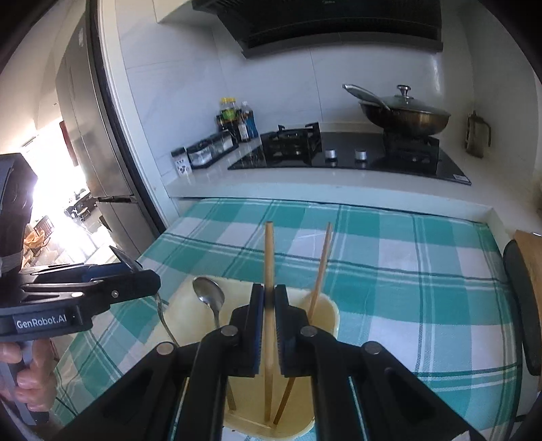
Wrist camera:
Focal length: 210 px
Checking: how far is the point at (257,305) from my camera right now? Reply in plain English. The estimated depth of the point at (257,305) from the camera is 3.7 inches.
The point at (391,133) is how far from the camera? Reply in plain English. In this image, the depth of the point at (391,133) is roughly 19.6 inches.
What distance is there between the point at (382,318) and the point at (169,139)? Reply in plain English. Straight-line distance, the point at (382,318) to the point at (169,139): 33.5 inches.
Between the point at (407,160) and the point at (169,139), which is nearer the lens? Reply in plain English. Of the point at (169,139) and the point at (407,160), the lower depth value goes to the point at (407,160).
